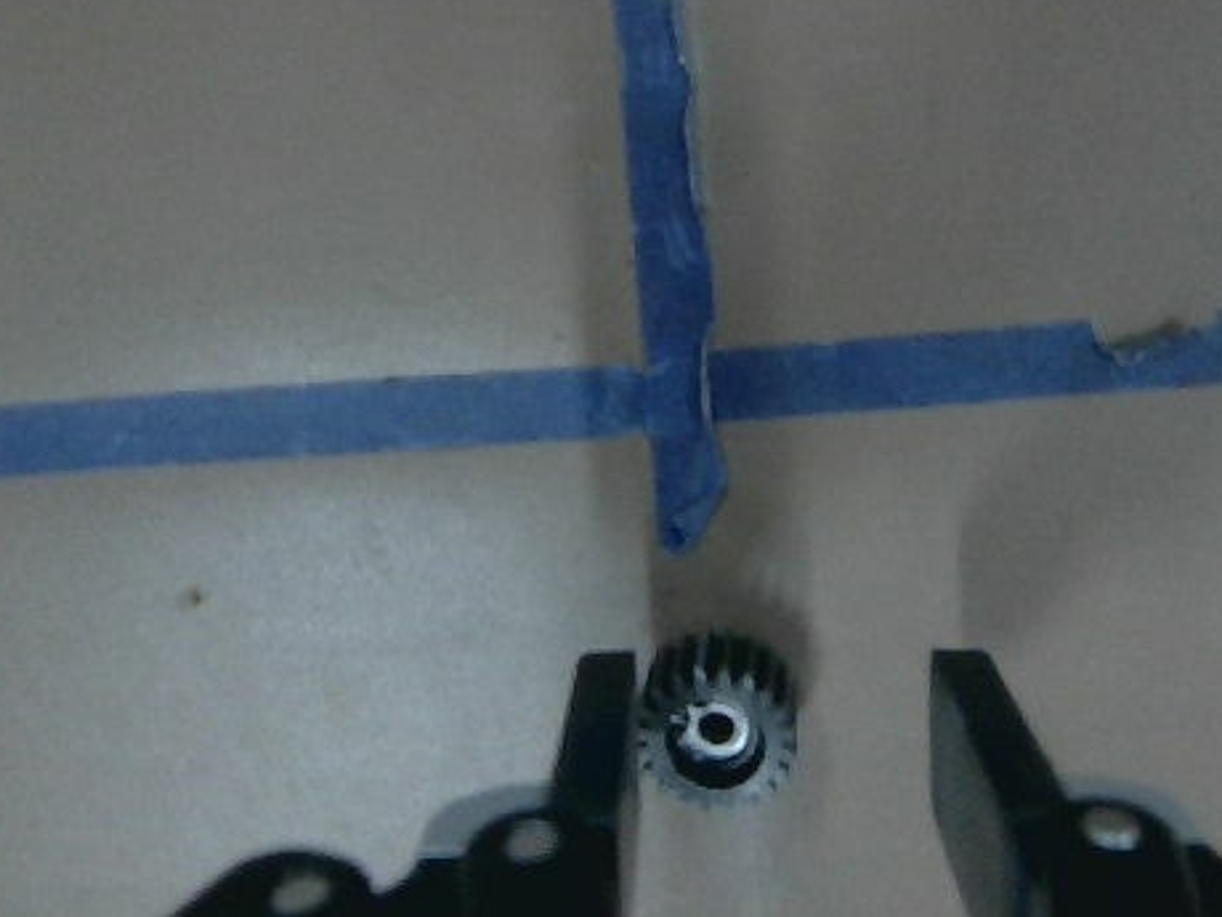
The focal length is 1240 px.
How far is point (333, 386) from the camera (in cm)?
16.8
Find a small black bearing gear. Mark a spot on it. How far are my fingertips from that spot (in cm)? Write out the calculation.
Where the fingertips would meet: at (781, 726), depth ≈ 16.0 cm
Small black bearing gear: at (718, 708), depth ≈ 16.6 cm
Ahead = object depth − fingertip depth = 16.6 − 16.0 = 0.6 cm
Right of the fingertips ≈ -0.8 cm
Down from the fingertips ≈ 0.0 cm
Distance = √(ahead² + right² + down²) = √(0.6² + (-0.8)² + 0.0²) = 1.0 cm
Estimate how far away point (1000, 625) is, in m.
0.172
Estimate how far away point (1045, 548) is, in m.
0.170
